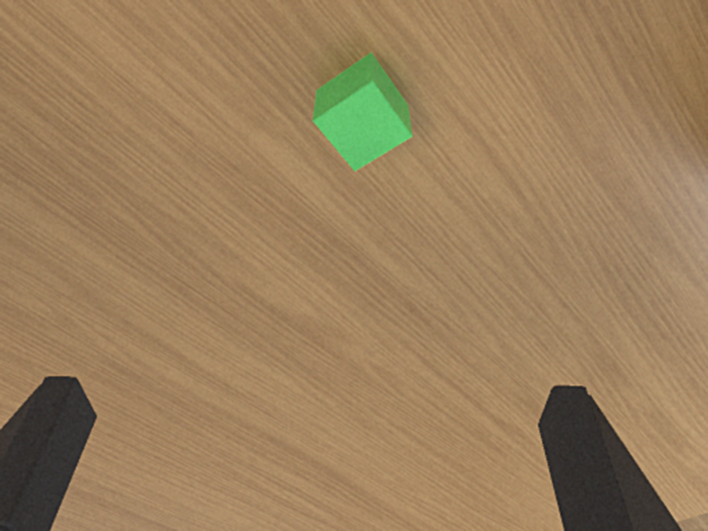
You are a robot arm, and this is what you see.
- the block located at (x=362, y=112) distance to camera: 22.3 centimeters
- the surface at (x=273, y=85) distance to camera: 24.6 centimeters
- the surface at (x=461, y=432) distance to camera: 42.4 centimeters
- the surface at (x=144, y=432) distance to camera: 42.5 centimeters
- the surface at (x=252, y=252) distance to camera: 30.8 centimeters
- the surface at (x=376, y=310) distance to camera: 33.8 centimeters
